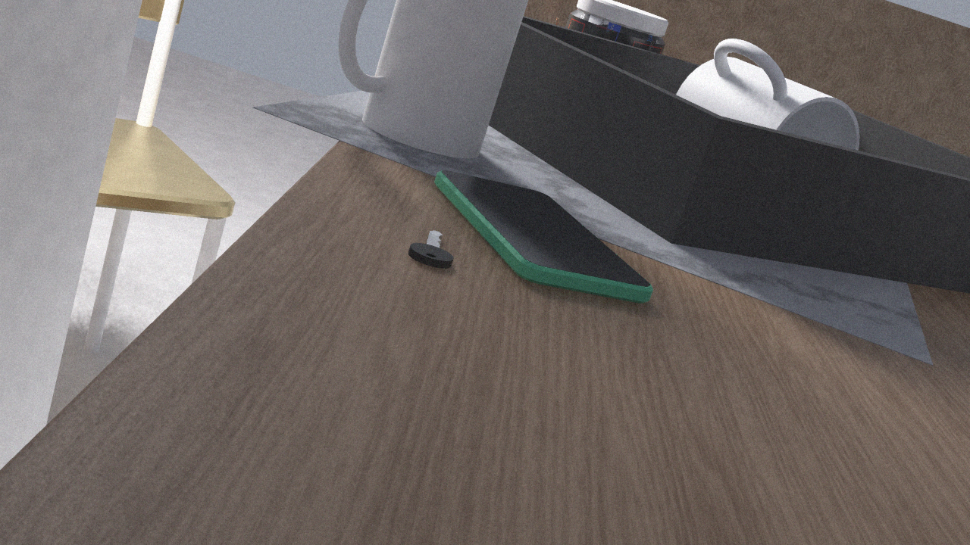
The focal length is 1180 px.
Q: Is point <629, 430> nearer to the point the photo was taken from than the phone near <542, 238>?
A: Yes.
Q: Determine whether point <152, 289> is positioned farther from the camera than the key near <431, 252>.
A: Yes.
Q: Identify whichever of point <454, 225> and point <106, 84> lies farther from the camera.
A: Point <106, 84>.
